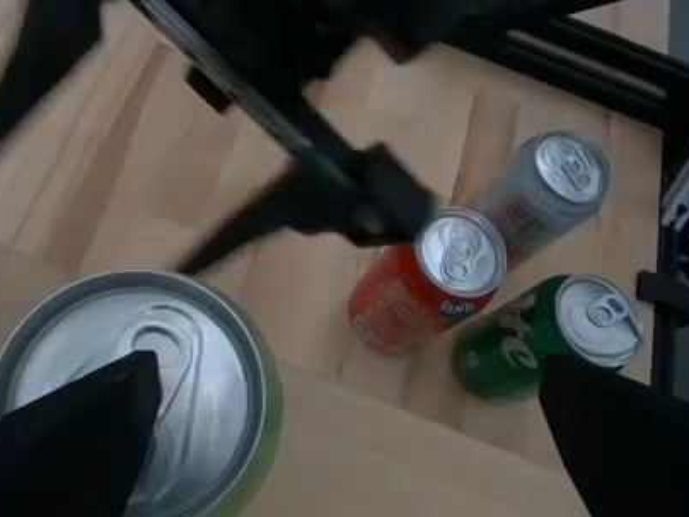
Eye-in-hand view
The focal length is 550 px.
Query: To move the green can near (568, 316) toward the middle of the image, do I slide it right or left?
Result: Left.
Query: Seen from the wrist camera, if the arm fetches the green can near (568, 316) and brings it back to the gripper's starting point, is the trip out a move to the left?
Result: No.
